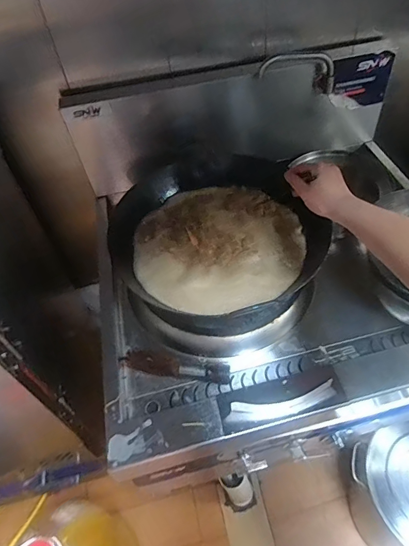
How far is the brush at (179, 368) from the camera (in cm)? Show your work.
Edge pixels: (120, 357), (230, 380)
Physical size across the line of sight ≈ 24.1 cm
Apparent size = sqrt((230 - 120)^2 + (380 - 357)^2) = 112 px
Focal length ≈ 390 px
Depth = focal length * physical size / apparent size = 390 * 24.1 / 112 = 83.9 cm
